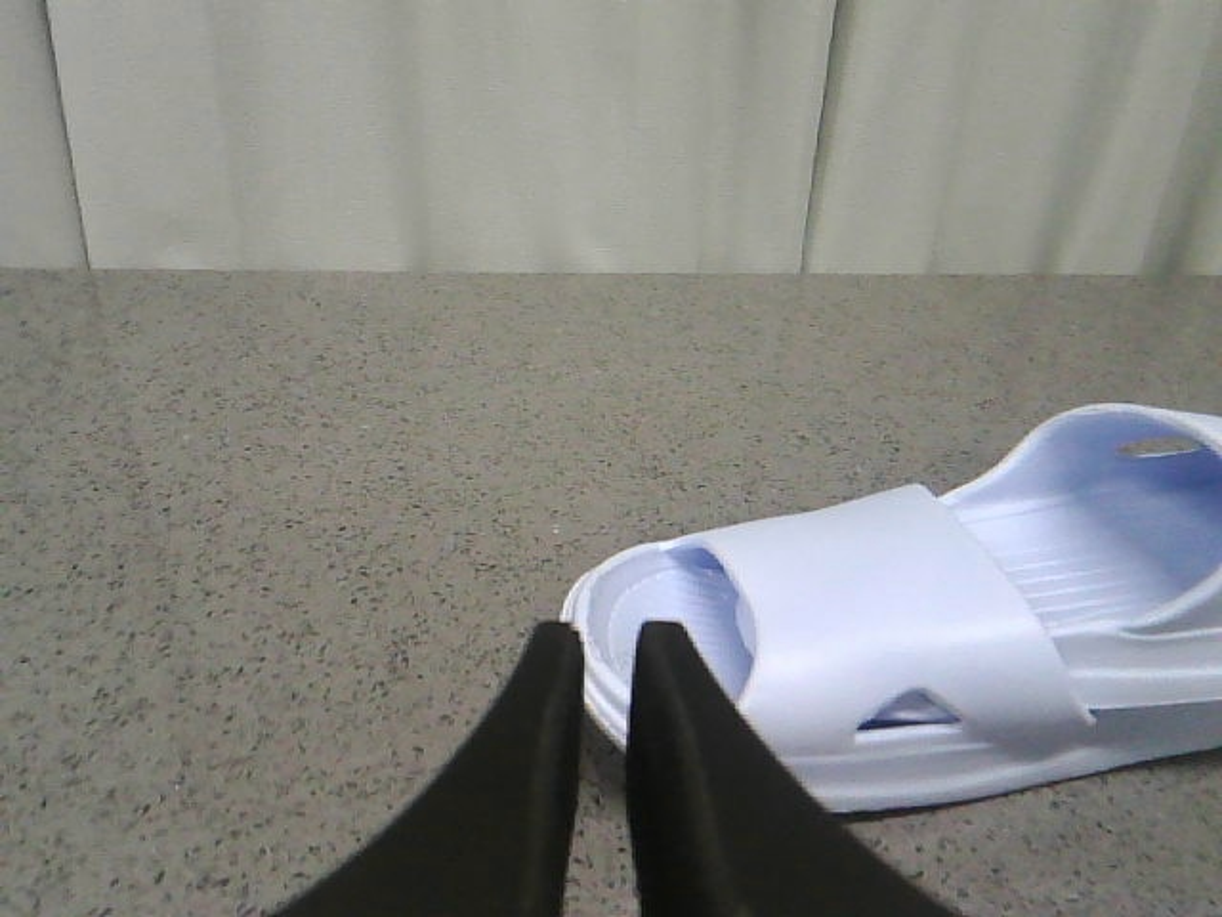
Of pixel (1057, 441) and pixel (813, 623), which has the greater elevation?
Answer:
Pixel (1057, 441).
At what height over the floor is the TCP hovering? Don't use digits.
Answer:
Fourteen centimetres.
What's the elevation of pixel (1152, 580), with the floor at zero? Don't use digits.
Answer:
Five centimetres.
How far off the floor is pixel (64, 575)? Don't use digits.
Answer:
Zero centimetres.
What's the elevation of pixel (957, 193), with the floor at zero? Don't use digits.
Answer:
Six centimetres.
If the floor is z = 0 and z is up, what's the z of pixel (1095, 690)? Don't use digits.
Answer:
Four centimetres.
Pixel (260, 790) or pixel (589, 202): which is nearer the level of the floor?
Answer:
Pixel (260, 790).
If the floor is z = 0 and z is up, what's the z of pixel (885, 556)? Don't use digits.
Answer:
Five centimetres.
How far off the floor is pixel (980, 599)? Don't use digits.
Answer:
Five centimetres.
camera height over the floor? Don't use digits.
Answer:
Twenty-two centimetres.
